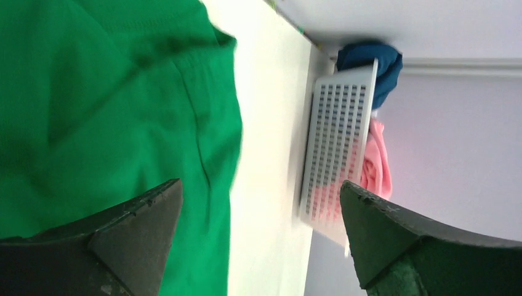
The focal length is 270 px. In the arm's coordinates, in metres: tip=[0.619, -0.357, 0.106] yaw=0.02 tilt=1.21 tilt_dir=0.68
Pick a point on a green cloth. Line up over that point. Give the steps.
Green cloth: pixel (120, 118)
Spot straight below the gripper: (158, 165)
Gap right in the image ≈ -0.026 m
Gap up in the image ≈ 0.036 m
Image right, in the arm's axes = (cos(yaw), sin(yaw)) = (cos(0.02), sin(0.02)) = (1.000, 0.020)
Image up, in the arm's axes = (-sin(yaw), cos(yaw)) = (-0.020, 1.000)
Move = gap right · image right + gap up · image up = -0.026 · (1.000, 0.020) + 0.036 · (-0.020, 1.000) = (-0.027, 0.035) m
New position = tip + move = (0.619, -0.357) + (-0.027, 0.035) = (0.592, -0.322) m
Length of the move = √((-0.027)² + 0.035²) = 0.044 m
Already lined up (within 0.02 m)? 0.044 ≥ 0.02, so no
